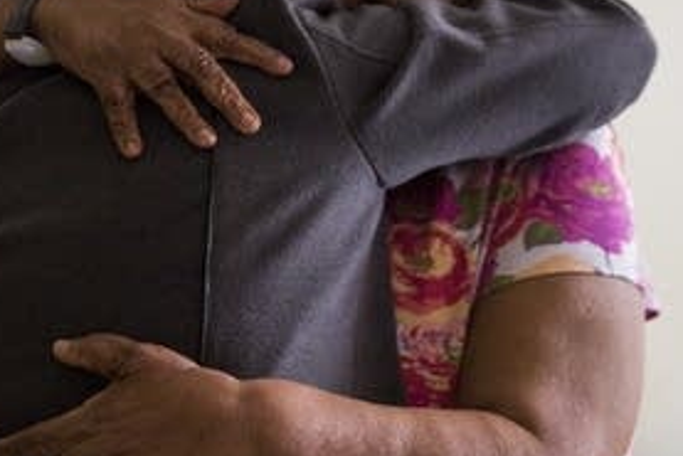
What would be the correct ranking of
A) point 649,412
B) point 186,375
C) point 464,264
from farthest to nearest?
point 649,412 → point 464,264 → point 186,375

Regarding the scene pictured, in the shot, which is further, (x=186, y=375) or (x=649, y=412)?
(x=649, y=412)

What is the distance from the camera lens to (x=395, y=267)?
4.10 ft

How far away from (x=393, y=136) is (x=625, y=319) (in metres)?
0.20

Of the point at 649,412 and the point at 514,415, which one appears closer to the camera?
the point at 514,415

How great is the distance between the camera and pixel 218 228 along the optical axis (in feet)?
3.50

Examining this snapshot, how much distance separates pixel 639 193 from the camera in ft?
19.8

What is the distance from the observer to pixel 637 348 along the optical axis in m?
1.18

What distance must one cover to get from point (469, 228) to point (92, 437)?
0.31 metres

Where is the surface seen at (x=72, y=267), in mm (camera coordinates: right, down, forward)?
(-160, 23, 1090)

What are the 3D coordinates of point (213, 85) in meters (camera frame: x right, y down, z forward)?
(-0.08, -0.09, 1.11)

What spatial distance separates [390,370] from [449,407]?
59 mm

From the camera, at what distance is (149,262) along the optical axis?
1.07 metres

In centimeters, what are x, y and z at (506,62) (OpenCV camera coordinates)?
(10, -10, 115)

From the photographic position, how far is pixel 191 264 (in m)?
1.07

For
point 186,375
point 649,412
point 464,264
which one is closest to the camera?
point 186,375

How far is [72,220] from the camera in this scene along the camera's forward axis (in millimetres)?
1092

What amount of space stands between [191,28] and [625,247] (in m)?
0.32

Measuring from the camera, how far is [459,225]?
1241 millimetres

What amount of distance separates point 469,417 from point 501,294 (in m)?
0.12

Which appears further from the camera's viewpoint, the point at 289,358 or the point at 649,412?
the point at 649,412

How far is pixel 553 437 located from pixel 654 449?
194 inches

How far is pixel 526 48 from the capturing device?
1.17 meters
